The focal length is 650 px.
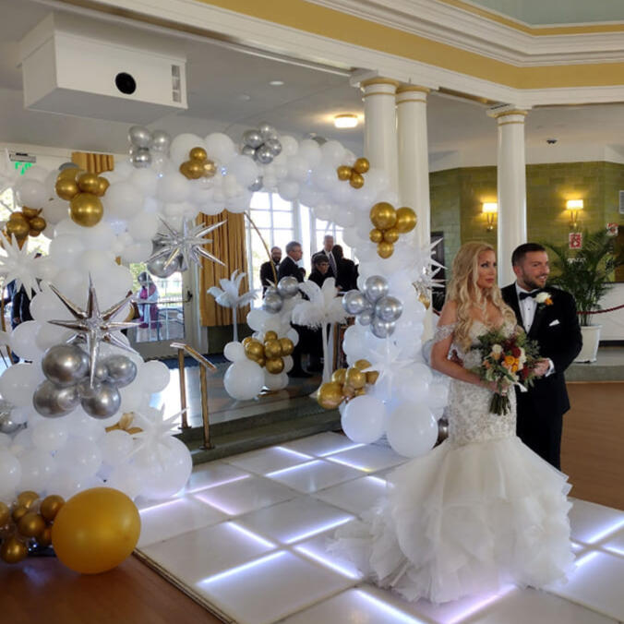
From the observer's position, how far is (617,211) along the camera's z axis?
12.7m

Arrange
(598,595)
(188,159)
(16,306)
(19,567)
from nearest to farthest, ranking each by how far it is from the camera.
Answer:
(598,595) < (19,567) < (188,159) < (16,306)

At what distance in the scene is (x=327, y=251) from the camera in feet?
27.1

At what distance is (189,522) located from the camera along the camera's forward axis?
13.1 ft

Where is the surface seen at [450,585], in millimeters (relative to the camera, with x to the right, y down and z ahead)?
(592, 1166, 2770)

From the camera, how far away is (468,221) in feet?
40.4

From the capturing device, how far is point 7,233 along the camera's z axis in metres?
4.13

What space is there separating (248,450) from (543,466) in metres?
3.02

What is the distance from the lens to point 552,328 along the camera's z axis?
133 inches

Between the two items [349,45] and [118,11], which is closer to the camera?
[118,11]

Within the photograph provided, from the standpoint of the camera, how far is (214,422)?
5645mm

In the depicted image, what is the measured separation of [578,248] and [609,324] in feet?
8.92

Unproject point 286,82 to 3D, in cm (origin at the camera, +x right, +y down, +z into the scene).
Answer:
(-29, -262, 741)

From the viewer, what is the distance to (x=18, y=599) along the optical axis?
3.12 m

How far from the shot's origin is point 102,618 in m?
2.94

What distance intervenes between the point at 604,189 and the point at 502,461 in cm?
1093

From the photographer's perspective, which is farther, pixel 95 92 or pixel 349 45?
pixel 349 45

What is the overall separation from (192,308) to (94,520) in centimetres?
739

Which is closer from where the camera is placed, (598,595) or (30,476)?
(598,595)

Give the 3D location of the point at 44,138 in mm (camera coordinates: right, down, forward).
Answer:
(-3368, -2182, 8195)

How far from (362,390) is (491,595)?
248 centimetres

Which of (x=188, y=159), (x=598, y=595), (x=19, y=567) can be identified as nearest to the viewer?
(x=598, y=595)

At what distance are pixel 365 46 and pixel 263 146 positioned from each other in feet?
6.87
